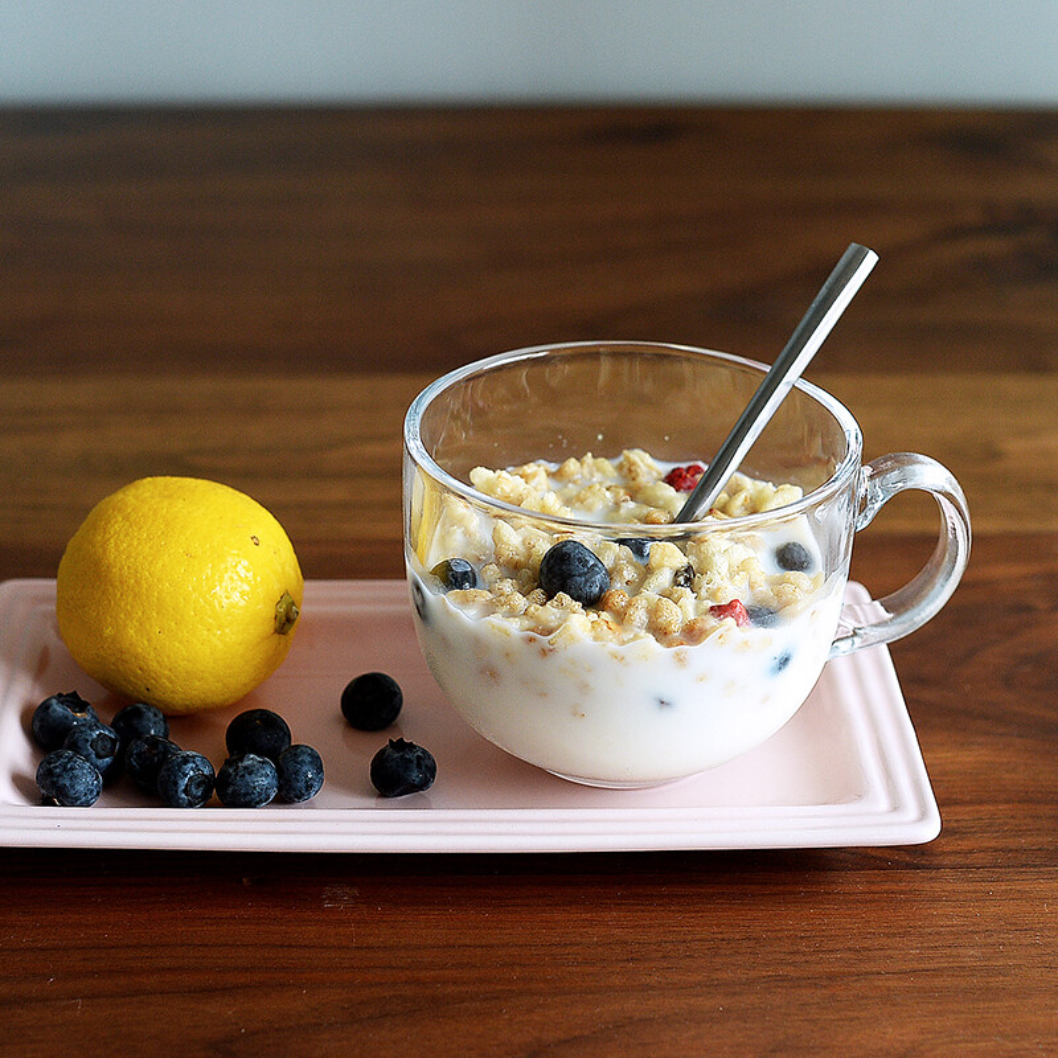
- the cup rim seen at <626, 529> distance from viewpoint: 51.9 centimeters
- the spot at <69, 778> distance from viewpoint: 56.1 centimeters
- the blueberry seen at <573, 573> distance from viewpoint: 53.2 centimeters
- the glass mug seen at <646, 671> distance from viewpoint: 53.2 centimeters
